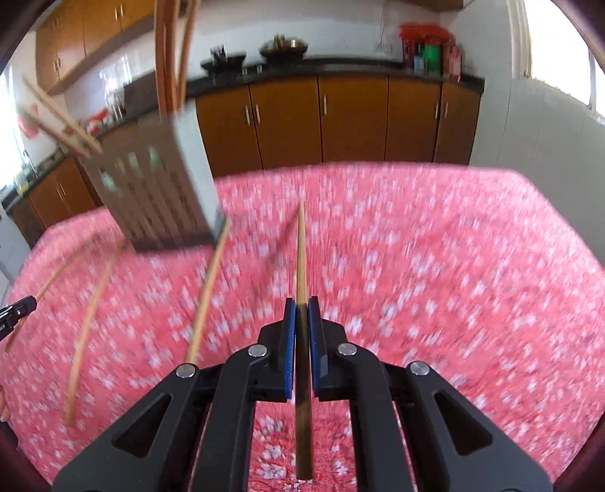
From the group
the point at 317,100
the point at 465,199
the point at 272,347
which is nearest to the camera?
the point at 272,347

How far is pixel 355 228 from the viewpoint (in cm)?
24.9

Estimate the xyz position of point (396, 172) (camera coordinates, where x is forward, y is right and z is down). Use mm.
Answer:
(342, 152, -118)

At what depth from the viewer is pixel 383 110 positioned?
46.49 inches

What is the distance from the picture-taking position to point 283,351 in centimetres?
7.5

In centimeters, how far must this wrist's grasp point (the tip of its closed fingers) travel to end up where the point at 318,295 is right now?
6.3

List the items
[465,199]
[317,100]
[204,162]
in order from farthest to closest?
[317,100] > [465,199] > [204,162]

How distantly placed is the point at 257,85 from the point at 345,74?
49.2 cm

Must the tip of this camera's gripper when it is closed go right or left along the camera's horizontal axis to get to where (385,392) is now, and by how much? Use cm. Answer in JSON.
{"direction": "right", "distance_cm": 2.2}

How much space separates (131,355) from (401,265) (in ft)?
0.861

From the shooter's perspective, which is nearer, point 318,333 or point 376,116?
point 318,333

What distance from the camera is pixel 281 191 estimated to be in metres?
0.314

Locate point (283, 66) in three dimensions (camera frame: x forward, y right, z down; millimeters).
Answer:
(1171, -121, -1151)

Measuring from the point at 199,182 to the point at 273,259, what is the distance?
4.10 inches

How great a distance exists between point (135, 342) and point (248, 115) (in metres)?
1.325

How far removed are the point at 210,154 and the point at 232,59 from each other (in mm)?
651

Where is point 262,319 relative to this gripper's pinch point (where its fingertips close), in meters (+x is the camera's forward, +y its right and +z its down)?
(0.048, -0.032, 0.022)

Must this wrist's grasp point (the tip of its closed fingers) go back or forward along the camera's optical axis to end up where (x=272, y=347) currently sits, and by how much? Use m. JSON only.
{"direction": "back", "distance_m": 0.049}

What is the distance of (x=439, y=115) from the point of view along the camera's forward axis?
1168 millimetres

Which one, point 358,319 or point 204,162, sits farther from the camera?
point 204,162

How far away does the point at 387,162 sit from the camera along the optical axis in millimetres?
1435

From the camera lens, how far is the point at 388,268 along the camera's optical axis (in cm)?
20.3

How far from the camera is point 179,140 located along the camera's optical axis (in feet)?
0.523

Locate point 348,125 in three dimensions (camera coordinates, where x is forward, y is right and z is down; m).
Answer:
(1.254, 0.278, -0.721)

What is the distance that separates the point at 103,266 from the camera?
0.234m

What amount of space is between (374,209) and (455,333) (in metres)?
0.173

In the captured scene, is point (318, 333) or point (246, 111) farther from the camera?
point (246, 111)
